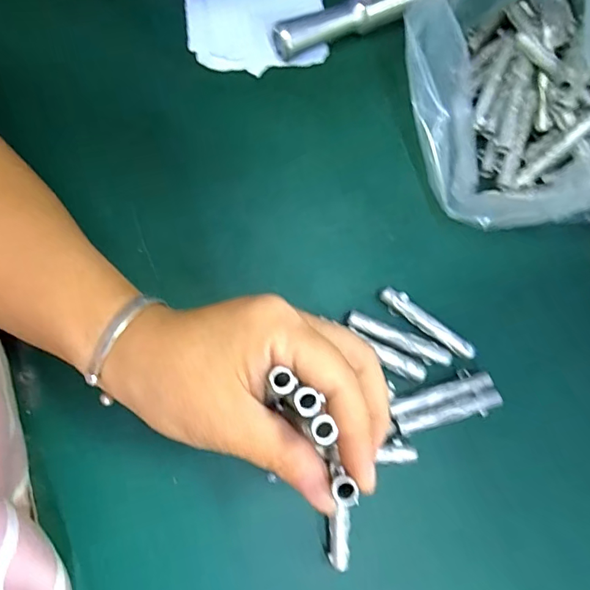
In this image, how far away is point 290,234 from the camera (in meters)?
0.29

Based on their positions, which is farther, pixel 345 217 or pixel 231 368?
pixel 345 217

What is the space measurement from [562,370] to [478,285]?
0.08 meters

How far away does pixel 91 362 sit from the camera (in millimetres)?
192

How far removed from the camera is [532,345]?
12.42 inches

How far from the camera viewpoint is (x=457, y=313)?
0.31m

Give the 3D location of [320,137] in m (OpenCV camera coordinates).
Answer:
(0.016, -0.103, 0.307)

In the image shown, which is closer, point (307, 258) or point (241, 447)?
point (241, 447)

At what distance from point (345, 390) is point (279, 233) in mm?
135

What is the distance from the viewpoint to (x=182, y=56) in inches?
11.84

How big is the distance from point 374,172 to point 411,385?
0.13m

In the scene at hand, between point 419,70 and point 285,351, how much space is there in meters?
0.20

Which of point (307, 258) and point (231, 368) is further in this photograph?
point (307, 258)

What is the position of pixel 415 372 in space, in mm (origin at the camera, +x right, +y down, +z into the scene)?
(66, 43, 273)

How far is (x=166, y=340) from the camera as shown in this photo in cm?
18.5

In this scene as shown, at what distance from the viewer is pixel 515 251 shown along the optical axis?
12.05 inches

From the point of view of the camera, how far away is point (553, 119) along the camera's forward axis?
0.30 metres

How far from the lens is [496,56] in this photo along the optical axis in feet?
1.03

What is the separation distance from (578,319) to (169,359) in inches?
10.21

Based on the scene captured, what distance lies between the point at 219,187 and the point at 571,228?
22.1 cm

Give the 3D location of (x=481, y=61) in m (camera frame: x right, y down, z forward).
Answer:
(0.121, -0.154, 0.317)
